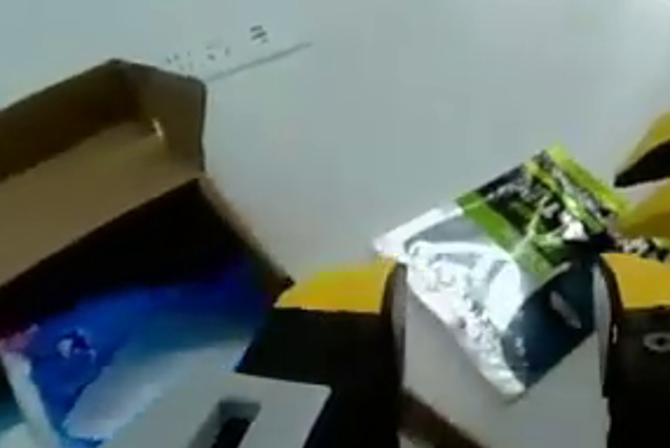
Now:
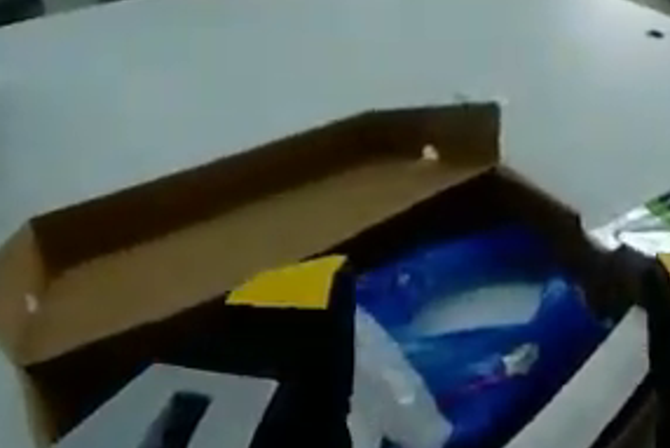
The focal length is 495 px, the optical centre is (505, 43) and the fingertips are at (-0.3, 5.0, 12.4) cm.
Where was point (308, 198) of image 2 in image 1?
[46, 177]
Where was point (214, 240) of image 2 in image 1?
out of view
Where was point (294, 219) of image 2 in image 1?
[26, 207]
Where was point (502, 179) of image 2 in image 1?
[203, 197]
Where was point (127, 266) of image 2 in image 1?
out of view
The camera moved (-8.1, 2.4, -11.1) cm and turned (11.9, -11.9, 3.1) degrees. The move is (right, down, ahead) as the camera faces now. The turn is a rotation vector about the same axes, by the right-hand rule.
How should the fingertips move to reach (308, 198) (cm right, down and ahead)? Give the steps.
Same point in image 1: (46, 177)
Lens distortion: too large to triangulate
Depth by eye ~ 31.3 cm
Right of the camera ~ -13.7 cm
Down from the camera ~ 10.8 cm
Offset = (right, down, depth) - fingertips = (-13.7, 10.8, 31.3) - (-0.3, 5.0, 12.4) = (-13.4, 5.8, 18.9) cm
If I closed now, would that point be between the fingertips? no
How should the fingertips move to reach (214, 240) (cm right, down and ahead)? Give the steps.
Same point in image 1: out of view, so can't triangulate
Depth by eye ~ 25.0 cm
Right of the camera ~ -18.0 cm
Down from the camera ~ 12.2 cm
Offset = (right, down, depth) - fingertips = (-18.0, 12.2, 25.0) - (-0.3, 5.0, 12.4) = (-17.7, 7.2, 12.6) cm
If I closed now, would that point be between the fingertips? no
